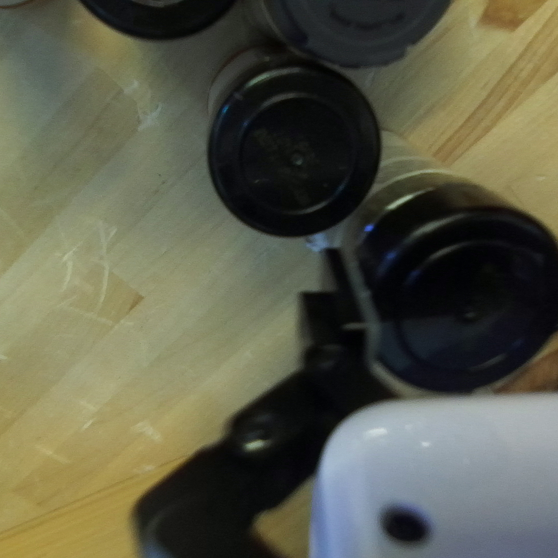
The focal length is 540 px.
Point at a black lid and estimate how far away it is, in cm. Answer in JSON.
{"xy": [293, 138], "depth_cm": 13.4}
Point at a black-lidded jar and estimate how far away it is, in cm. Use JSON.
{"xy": [359, 33], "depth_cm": 12.0}
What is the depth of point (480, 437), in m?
0.084
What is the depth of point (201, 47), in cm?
22.3
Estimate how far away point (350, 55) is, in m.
0.123
